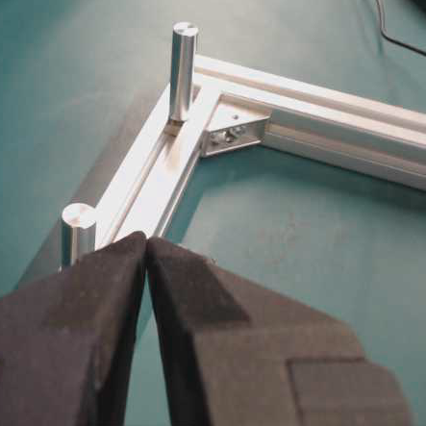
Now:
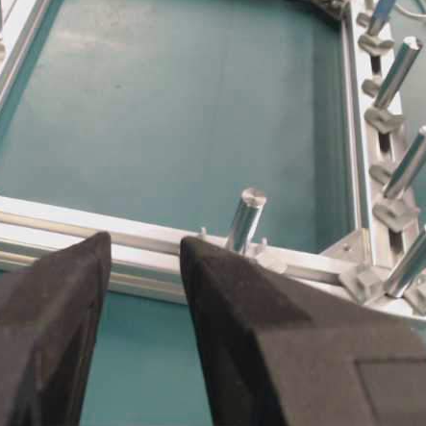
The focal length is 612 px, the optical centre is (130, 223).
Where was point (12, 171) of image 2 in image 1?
out of view
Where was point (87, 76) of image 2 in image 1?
hidden
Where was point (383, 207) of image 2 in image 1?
out of view
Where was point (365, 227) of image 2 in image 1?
out of view
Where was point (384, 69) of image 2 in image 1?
out of view
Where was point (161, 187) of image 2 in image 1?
out of view
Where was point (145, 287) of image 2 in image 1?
out of view
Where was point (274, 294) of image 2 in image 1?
on the gripper
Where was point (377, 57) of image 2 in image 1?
out of view
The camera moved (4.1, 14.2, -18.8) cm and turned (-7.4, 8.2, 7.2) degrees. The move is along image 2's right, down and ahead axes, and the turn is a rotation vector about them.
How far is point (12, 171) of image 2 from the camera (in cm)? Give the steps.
Same point in image 1: out of view, so can't triangulate
Depth ≈ 39.4 cm
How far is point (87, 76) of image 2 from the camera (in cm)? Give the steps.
Same point in image 1: hidden, so can't triangulate
Depth ≈ 45.6 cm
